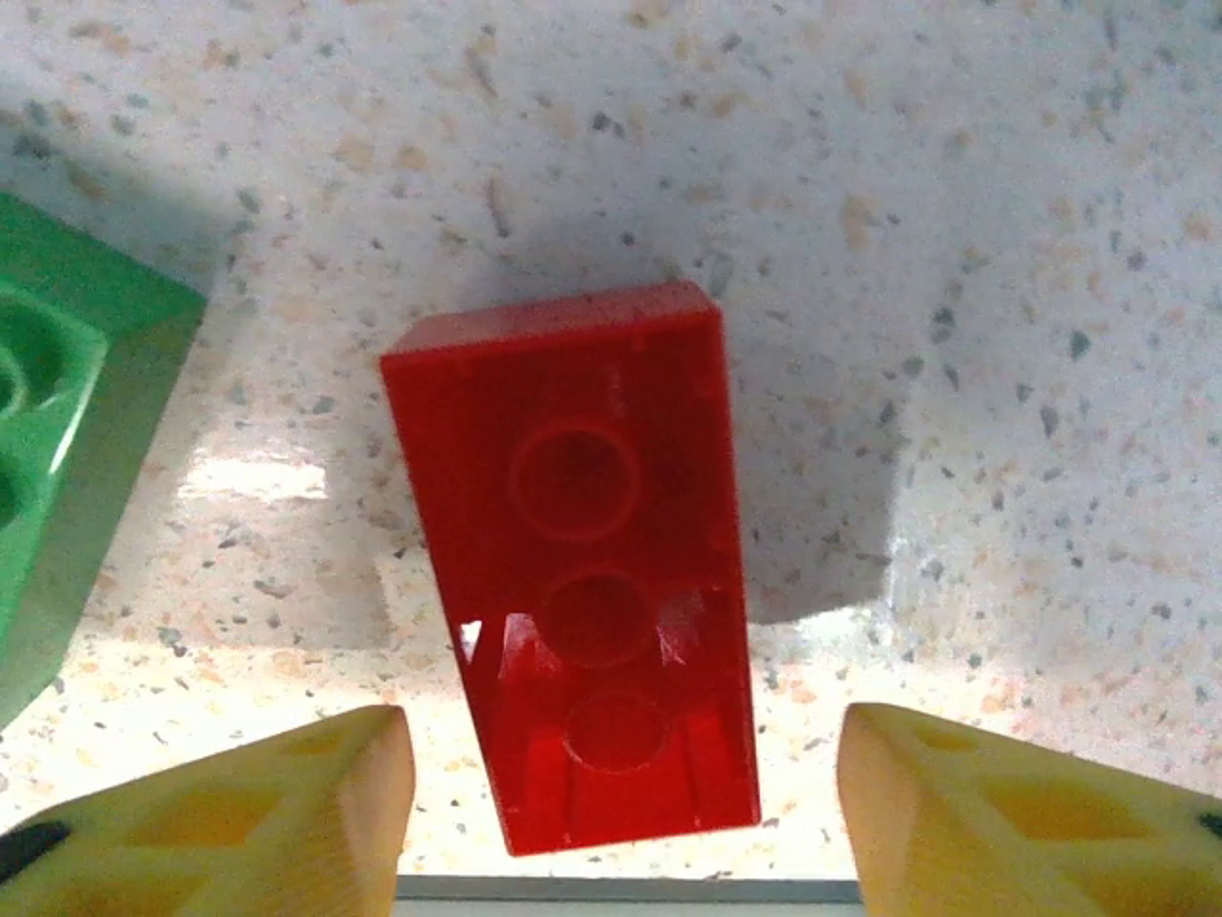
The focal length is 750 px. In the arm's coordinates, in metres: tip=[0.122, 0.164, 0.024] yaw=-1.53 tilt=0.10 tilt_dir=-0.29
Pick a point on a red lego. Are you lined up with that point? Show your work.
Red lego: pixel (573, 574)
Spot straight below the gripper: (625, 743)
Gap right in the image ≈ -0.006 m
Gap up in the image ≈ 0.025 m
Image right, in the arm's axes = (cos(yaw), sin(yaw)) = (cos(-1.53), sin(-1.53)) = (0.041, -0.999)
Image up, in the arm's axes = (-sin(yaw), cos(yaw)) = (0.999, 0.041)
Move = gap right × image right + gap up × image up = -0.006 × (0.041, -0.999) + 0.025 × (0.999, 0.041) = (0.025, 0.007) m
Target = tip + move = (0.122, 0.164) + (0.025, 0.007) = (0.147, 0.171) m
Length of the move = √(0.025² + 0.007²) = 0.026 m
Lined up (within 0.02 m)? 0.026 ≥ 0.02, so no
